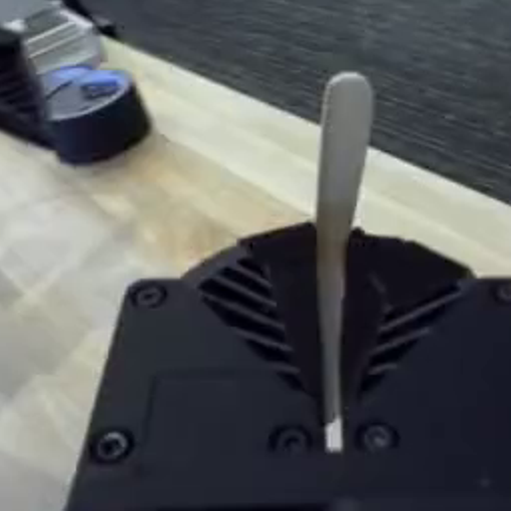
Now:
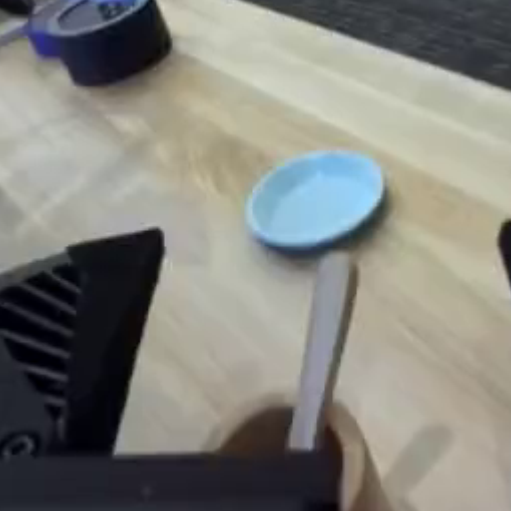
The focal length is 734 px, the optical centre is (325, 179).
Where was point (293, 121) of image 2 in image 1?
[272, 207]
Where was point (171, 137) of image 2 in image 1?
[156, 219]
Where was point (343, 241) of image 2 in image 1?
hidden
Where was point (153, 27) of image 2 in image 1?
[135, 112]
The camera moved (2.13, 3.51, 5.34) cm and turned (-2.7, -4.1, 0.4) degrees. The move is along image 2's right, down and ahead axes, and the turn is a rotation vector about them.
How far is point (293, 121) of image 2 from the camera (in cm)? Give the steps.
Match in image 1: (272, 207)
Lens distortion: small
Without the rotation = (272, 207) rotated by (2.7, 4.1, -0.4) degrees = (325, 173)
Parallax in y = 173 - 121 = 52 px
Pixels from centre = 173 - 179 = -6 px
Depth = (focal length × move down - pixels from centre × move ahead) / parallax = (734 × 3.51 - (-6) × 5.34) / 52 = (2576.34 - (-32.04)) / 52 = 2608.38 / 52 = 50.2 cm
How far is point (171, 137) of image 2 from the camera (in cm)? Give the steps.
Match in image 1: (156, 219)
Lens distortion: small
Without the rotation = (156, 219) rotated by (2.7, 4.1, -0.4) degrees = (211, 185)
Parallax in y = 185 - 137 = 48 px
Pixels from centre = 185 - 179 = 6 px
Depth = (focal length × move down - pixels from centre × move ahead) / parallax = (734 × 3.51 - 6 × 5.34) / 48 = (2576.34 - 32.04) / 48 = 2544.3 / 48 = 53.0 cm
